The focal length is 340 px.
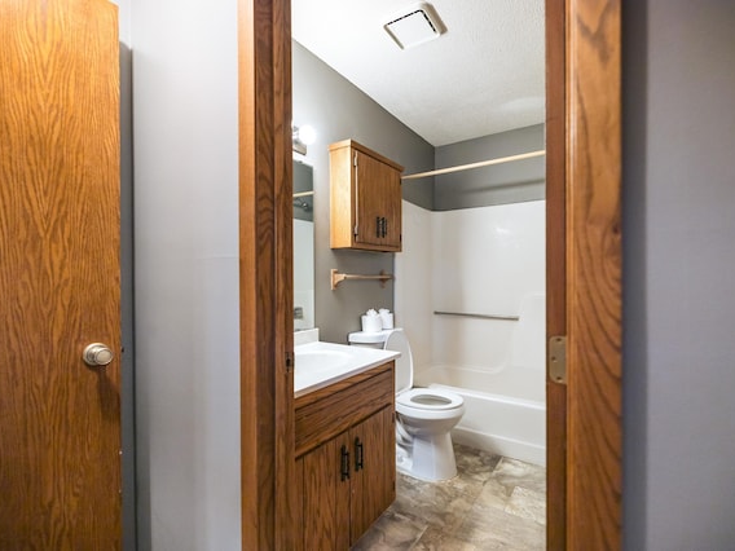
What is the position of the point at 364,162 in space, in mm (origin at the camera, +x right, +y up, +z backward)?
(-15, 711, -2109)

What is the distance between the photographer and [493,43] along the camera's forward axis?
1.82m

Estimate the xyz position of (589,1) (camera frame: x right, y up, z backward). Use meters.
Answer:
(0.30, 0.37, -0.45)

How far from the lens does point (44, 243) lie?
3.11ft

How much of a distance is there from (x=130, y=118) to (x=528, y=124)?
9.17 feet

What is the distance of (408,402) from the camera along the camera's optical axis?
6.75 feet

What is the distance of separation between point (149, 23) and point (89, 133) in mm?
430

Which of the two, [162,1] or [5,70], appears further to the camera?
[162,1]

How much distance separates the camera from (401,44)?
6.06 ft

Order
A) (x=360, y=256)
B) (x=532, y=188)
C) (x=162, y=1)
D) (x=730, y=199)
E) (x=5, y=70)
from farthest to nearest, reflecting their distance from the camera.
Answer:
(x=532, y=188)
(x=360, y=256)
(x=162, y=1)
(x=5, y=70)
(x=730, y=199)

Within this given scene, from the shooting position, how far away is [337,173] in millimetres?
2077

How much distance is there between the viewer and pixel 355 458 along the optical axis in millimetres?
1425

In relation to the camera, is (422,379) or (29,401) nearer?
(29,401)

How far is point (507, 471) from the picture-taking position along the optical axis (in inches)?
83.3

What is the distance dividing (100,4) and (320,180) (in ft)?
3.87

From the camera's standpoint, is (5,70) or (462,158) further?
(462,158)

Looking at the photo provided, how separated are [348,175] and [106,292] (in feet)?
4.49

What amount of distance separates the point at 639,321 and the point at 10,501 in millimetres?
1467

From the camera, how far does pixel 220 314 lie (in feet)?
3.07

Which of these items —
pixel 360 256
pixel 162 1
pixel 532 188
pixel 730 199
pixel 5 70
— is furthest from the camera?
pixel 532 188

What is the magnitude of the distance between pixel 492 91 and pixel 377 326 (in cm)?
182

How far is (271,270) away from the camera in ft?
2.83

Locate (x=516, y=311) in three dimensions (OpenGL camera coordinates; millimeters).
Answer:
(1287, -305, -2831)
